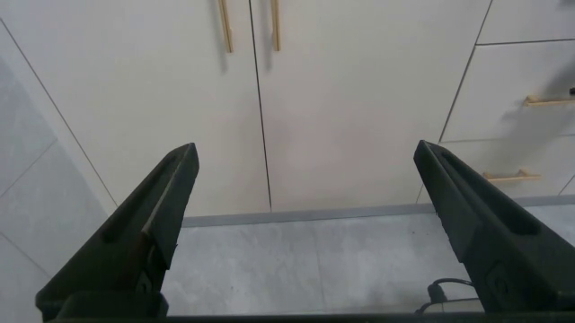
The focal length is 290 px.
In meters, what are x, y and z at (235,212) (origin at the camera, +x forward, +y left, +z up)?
(0.810, 0.141, -0.129)

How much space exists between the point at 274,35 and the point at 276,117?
174 mm

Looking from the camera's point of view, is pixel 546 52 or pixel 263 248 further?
pixel 263 248

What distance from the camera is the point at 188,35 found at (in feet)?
1.632

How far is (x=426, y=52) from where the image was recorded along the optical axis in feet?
1.782

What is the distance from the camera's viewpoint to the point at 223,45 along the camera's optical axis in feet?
1.682

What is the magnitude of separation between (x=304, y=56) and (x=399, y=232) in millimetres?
609

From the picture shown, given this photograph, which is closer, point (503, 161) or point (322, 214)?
point (503, 161)

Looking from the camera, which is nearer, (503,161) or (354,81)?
(354,81)

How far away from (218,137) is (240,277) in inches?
15.53

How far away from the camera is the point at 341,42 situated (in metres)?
0.524

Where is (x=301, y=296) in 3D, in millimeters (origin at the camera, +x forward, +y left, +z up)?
(752, -37, -337)

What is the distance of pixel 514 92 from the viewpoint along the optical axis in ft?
1.994

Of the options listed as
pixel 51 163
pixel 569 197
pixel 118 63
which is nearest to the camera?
pixel 118 63

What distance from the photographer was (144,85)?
55.0cm

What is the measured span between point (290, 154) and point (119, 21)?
0.412 m

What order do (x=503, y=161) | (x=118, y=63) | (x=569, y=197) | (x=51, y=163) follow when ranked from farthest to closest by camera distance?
1. (x=569, y=197)
2. (x=503, y=161)
3. (x=51, y=163)
4. (x=118, y=63)

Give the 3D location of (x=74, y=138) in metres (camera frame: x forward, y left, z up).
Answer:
(0.610, 0.447, 0.057)

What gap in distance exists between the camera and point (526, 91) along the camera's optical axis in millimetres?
606

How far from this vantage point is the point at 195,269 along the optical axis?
81.2 centimetres

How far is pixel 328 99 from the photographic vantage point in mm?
598

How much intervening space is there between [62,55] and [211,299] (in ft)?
2.040

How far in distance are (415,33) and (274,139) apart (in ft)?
1.120
